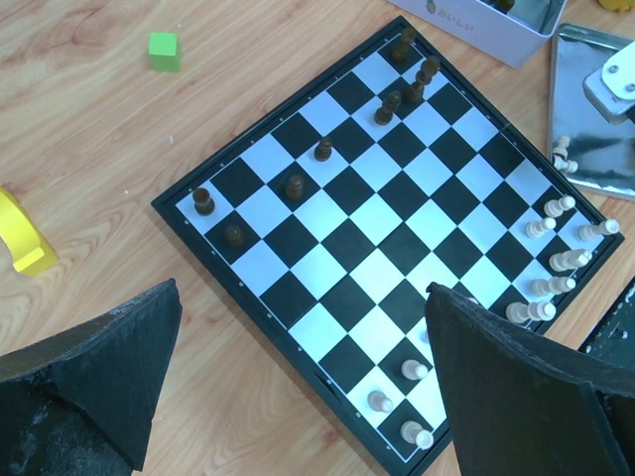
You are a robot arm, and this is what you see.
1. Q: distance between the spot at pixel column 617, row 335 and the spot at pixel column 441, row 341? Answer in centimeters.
38.7 cm
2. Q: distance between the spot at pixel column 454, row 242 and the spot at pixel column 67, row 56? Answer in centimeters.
40.7 cm
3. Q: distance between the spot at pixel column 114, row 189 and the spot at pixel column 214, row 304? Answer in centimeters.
13.9 cm
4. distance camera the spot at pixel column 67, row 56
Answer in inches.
16.0 in
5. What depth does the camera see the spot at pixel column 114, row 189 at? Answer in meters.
0.381 m
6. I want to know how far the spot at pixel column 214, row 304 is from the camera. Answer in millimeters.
370 mm
